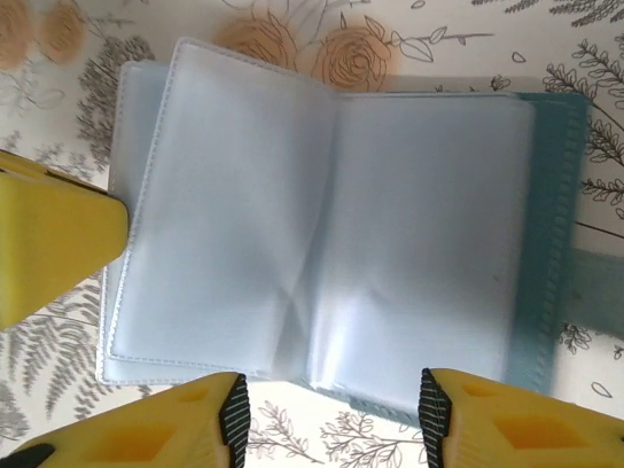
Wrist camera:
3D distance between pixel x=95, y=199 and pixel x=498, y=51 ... 4.8 in
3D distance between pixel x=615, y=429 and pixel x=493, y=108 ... 3.7 in
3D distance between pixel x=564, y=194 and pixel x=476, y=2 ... 2.5 in
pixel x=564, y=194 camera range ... 4.9 in
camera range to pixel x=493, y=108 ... 5.1 in
